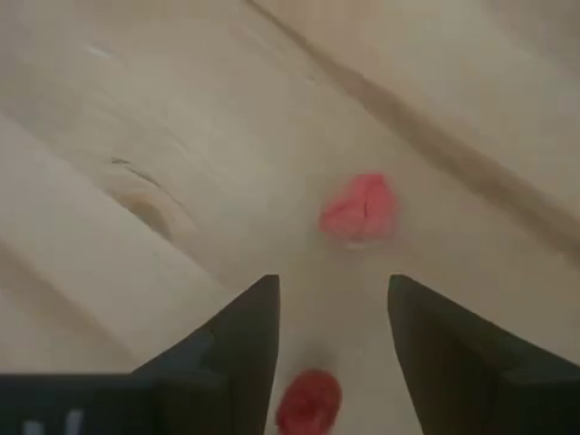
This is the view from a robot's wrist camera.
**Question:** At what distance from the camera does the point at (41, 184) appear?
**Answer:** I'd estimate 15.3 centimeters.

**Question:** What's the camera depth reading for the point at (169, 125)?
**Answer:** Close to 14.7 centimeters.

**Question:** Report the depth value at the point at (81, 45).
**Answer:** Somewhere near 15.0 centimeters.

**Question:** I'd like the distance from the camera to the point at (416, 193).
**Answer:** About 13.9 centimeters from the camera.

